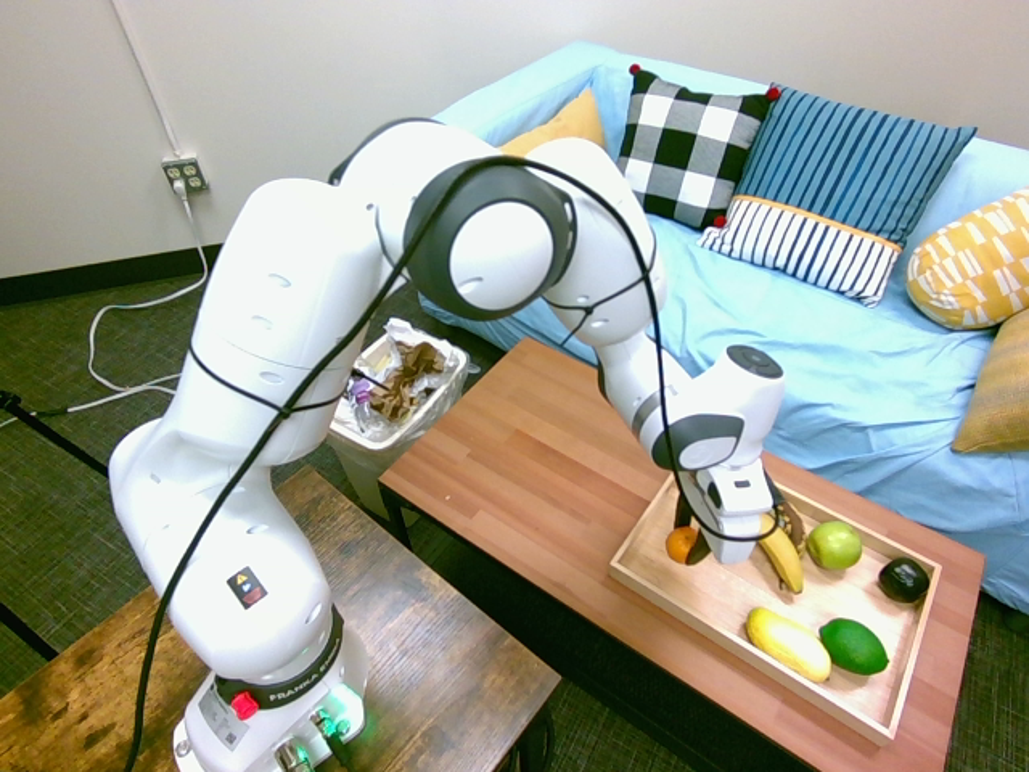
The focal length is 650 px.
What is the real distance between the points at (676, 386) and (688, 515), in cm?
28.1
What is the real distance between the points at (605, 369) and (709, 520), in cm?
26.1
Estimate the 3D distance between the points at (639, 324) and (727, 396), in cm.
23.5
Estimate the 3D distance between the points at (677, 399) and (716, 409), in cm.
4.3
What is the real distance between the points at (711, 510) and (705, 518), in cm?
2.4
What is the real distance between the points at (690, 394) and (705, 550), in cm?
29.4
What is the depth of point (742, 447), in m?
0.745
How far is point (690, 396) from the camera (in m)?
0.735
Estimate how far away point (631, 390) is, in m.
0.775
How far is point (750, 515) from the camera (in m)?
0.792
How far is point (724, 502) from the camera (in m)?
0.784
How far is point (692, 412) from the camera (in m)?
0.719
